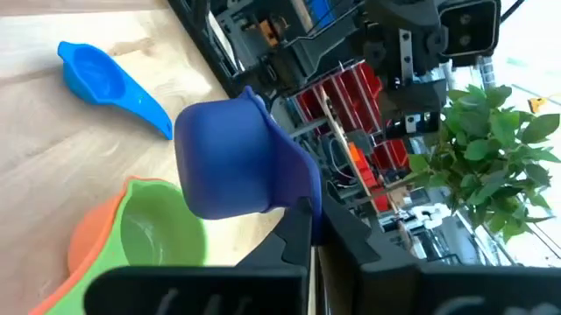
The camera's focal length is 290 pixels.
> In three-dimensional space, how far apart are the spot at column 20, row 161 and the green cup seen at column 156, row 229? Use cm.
9.5 centimetres
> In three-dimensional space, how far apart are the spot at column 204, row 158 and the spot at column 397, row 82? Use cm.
20.7 centimetres
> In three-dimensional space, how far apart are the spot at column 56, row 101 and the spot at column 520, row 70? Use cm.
433.9 centimetres
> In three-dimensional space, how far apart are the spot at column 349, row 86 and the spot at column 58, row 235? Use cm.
383.3 centimetres
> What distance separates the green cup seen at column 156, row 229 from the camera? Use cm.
21.9 centimetres
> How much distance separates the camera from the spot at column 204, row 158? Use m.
0.125 metres
